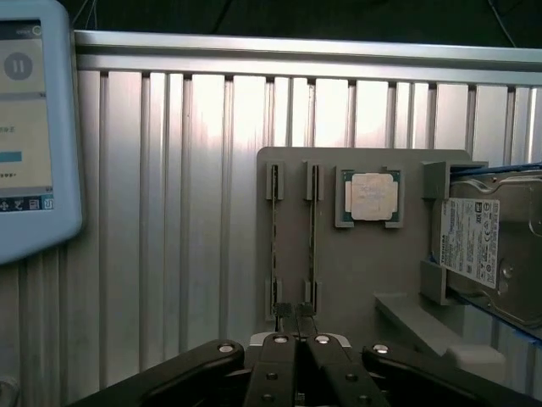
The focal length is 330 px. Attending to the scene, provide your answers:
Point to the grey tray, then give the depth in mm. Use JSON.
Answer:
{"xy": [365, 287], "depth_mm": 323}

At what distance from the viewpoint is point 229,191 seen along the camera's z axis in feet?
1.06

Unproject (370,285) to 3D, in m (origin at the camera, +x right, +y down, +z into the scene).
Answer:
(0.098, 0.075, 0.323)

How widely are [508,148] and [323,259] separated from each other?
0.715 feet

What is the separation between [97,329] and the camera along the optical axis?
1.064 ft

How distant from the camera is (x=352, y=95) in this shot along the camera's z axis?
0.33 m

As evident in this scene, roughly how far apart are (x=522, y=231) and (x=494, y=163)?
0.15 metres

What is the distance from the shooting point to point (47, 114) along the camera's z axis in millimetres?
285

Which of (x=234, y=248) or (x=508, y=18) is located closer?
(x=234, y=248)

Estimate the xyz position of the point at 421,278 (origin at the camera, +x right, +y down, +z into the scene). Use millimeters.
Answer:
(147, 69, 322)

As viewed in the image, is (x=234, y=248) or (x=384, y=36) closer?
(x=234, y=248)

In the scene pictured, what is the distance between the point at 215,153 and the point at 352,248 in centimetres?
16.1

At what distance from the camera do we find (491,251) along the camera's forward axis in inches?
9.13

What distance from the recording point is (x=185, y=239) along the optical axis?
0.32 m

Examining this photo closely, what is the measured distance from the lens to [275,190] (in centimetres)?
30.5

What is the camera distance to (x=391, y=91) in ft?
1.07

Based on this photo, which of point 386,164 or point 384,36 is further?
point 384,36

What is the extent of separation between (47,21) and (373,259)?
36.3cm

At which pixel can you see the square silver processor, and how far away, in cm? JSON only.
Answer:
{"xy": [373, 197], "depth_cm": 30.7}

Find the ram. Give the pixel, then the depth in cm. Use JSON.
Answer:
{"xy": [312, 241], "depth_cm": 31.5}
